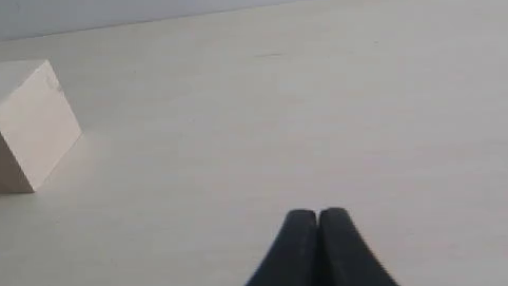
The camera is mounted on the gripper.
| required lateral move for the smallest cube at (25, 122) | Left |
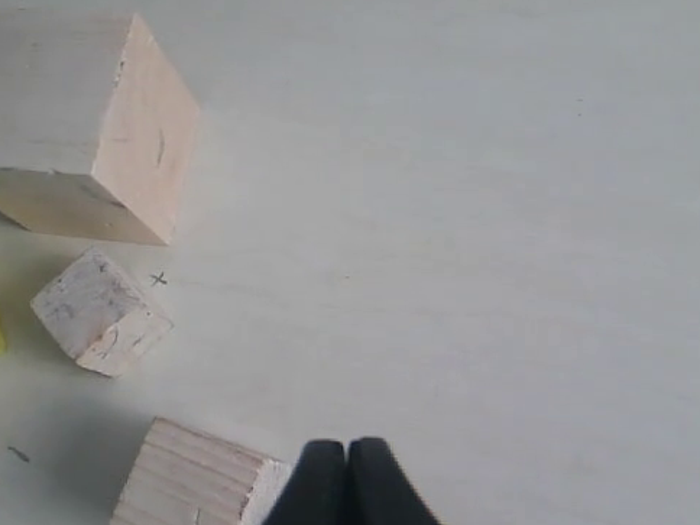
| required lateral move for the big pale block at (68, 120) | Left |
